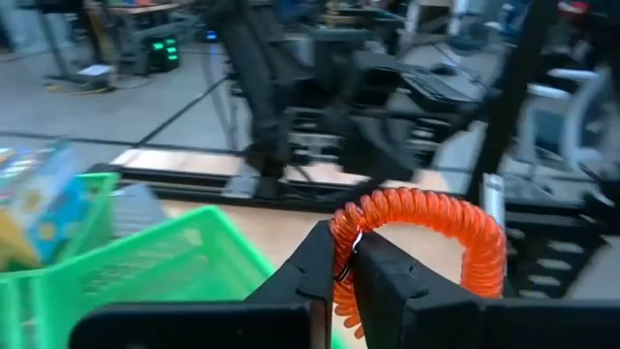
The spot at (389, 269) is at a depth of 7.1 cm.
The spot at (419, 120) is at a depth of 34.5 cm.
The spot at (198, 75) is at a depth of 429.2 cm.
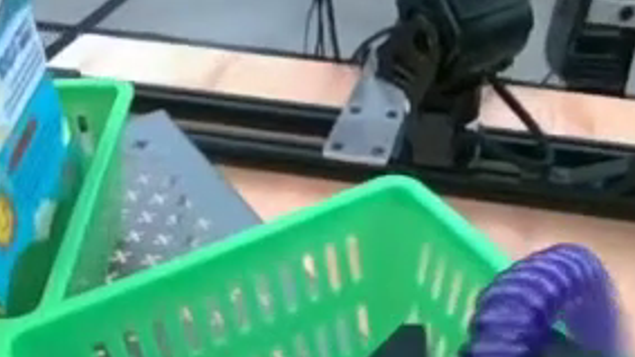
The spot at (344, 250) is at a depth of 20.4 cm.
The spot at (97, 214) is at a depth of 21.3 cm.
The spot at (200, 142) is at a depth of 58.2 cm.
